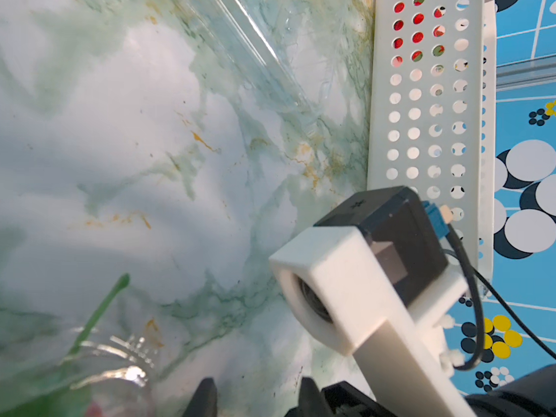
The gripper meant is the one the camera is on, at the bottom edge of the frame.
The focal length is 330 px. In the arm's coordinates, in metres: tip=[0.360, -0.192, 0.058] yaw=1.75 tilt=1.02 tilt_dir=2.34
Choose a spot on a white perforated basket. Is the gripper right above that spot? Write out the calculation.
White perforated basket: pixel (436, 32)
Where the gripper would land: (153, 358)
Gap right in the picture ~ 0.217 m
Gap up in the picture ~ 0.183 m
Picture right, in the arm's axes = (cos(yaw), sin(yaw)) = (cos(1.75), sin(1.75)) = (-0.178, 0.984)
Picture up, in the arm's axes = (-sin(yaw), cos(yaw)) = (-0.984, -0.178)
Move = gap right * picture right + gap up * picture up = 0.217 * (-0.178, 0.984) + 0.183 * (-0.984, -0.178) = (-0.219, 0.181) m
New position = tip + move = (0.360, -0.192) + (-0.219, 0.181) = (0.141, -0.011) m
Distance to move = sqrt((-0.219)**2 + 0.181**2) = 0.284 m
Lined up (within 0.02 m)? 0.284 >= 0.02, so no
